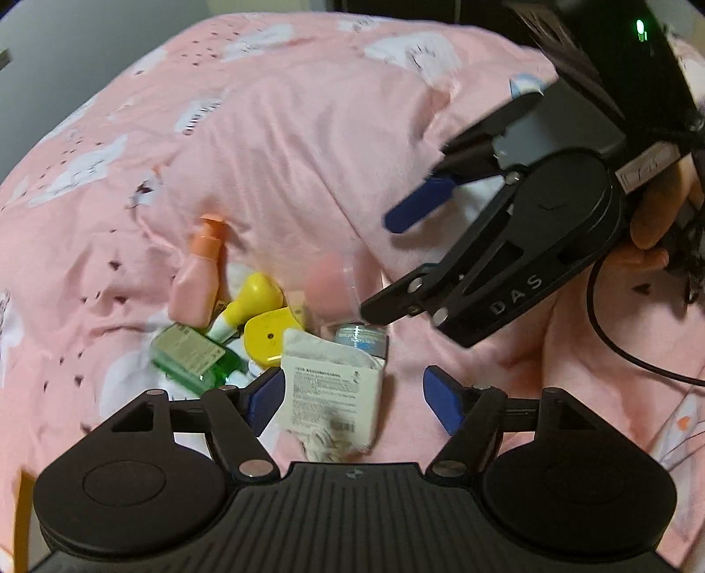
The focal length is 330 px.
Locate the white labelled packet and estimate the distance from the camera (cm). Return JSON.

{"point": [332, 388], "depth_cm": 20.6}

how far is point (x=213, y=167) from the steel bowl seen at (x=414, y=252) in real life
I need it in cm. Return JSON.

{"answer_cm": null}

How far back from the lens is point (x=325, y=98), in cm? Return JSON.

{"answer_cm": 25.6}

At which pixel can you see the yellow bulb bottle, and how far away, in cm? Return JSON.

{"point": [253, 297], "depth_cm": 26.0}

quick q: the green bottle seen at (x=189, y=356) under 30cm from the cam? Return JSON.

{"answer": true}

